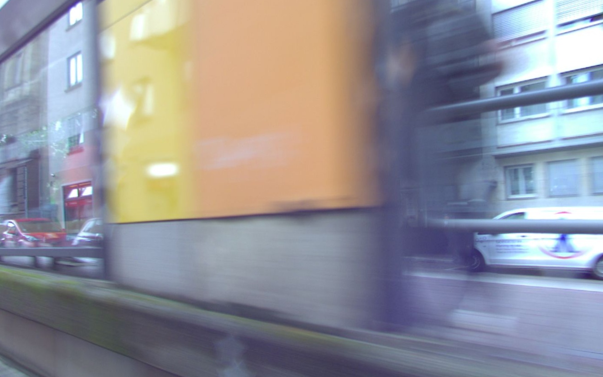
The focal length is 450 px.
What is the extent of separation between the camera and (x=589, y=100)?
57.2 inches

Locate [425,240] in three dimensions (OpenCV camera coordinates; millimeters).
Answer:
(591, 245, 2195)

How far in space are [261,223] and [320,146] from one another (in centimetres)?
42

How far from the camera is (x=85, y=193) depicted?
3761 mm

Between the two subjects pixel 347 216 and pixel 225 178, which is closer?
pixel 347 216

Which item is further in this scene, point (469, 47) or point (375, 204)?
point (469, 47)

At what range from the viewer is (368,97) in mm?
1808

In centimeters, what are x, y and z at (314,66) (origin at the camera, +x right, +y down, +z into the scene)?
(5, -46, 181)

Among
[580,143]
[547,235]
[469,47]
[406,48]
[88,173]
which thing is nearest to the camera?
[580,143]

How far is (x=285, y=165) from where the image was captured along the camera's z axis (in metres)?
2.19

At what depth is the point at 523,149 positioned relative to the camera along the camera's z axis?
1.51 metres

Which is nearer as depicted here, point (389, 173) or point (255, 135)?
point (389, 173)

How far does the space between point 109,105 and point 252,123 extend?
65.8 inches

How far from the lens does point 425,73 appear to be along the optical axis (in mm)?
2188

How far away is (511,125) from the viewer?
2.00 meters

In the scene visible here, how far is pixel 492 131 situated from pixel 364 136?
1.90 ft

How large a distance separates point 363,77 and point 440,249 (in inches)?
35.5

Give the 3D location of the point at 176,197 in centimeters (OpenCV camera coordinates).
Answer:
(-73, 5, 263)

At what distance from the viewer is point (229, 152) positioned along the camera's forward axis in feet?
7.05

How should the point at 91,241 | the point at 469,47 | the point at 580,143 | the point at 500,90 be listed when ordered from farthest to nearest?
the point at 91,241, the point at 469,47, the point at 500,90, the point at 580,143

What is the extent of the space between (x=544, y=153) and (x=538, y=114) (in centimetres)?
14

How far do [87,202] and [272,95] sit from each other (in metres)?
2.33

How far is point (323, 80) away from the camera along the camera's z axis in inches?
71.0
